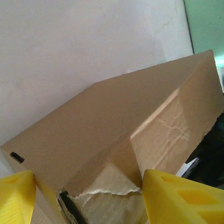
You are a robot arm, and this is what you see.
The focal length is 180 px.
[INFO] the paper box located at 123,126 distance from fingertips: 3.3cm
